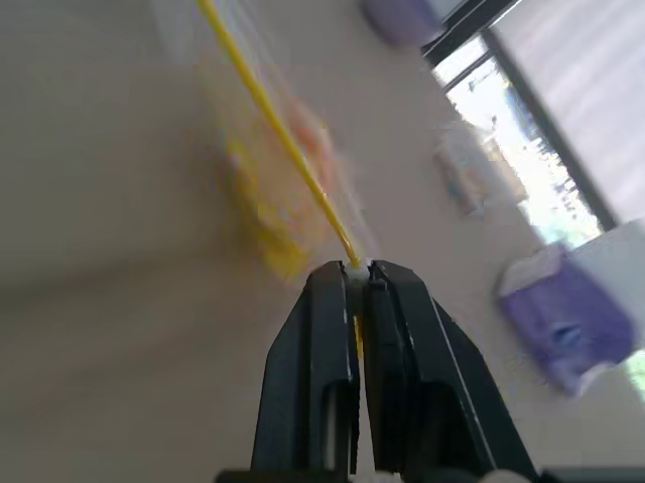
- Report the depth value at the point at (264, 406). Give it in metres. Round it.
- 0.06 meters
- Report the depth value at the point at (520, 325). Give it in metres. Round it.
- 0.35 meters
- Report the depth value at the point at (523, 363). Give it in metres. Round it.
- 0.34 meters
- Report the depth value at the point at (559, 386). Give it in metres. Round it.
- 0.37 meters
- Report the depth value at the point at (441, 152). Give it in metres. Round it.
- 0.43 meters
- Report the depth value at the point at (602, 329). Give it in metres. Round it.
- 0.33 meters
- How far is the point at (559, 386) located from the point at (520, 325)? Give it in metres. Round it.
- 0.07 meters
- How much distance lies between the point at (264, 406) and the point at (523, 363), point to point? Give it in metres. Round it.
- 0.35 meters
